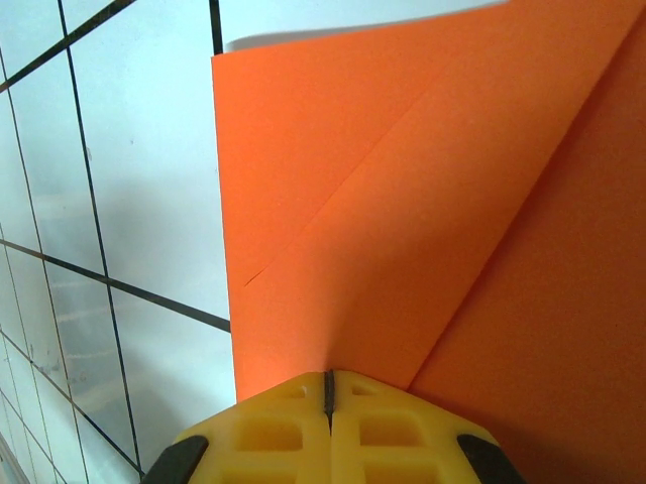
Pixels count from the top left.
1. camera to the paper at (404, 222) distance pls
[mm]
71 mm
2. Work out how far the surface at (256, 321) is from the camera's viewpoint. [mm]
104 mm
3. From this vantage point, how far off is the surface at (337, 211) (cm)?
8.0 cm
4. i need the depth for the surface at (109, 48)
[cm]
13.6 cm
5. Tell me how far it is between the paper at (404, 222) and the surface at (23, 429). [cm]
52.2 cm
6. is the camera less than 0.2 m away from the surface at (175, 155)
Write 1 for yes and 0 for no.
1
